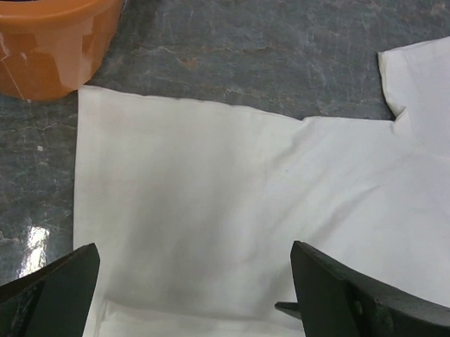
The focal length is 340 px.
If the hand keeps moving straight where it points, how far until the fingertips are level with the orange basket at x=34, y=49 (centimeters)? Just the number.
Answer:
11
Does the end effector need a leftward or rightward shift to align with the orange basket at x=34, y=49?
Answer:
left
